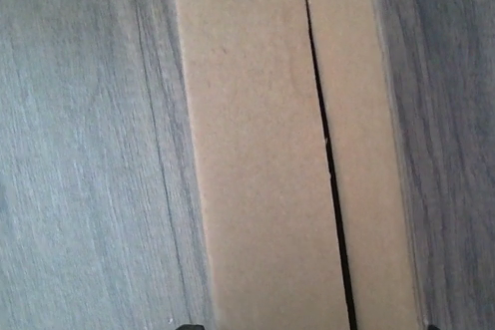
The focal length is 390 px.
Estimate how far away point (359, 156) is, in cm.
8.0
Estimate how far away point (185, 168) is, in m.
0.22
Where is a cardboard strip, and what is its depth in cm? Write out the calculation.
Position in the image: (248, 72)
Edge pixels: (203, 215), (331, 198)
Apparent span = √((331 - 203)² + (215 - 198)²) = 129 px
Real span ≈ 2.7 cm
Distance from the camera = focal length · real span / apparent span = 390 · 2.7 / 129 = 8.2 cm
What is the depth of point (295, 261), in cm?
7.8
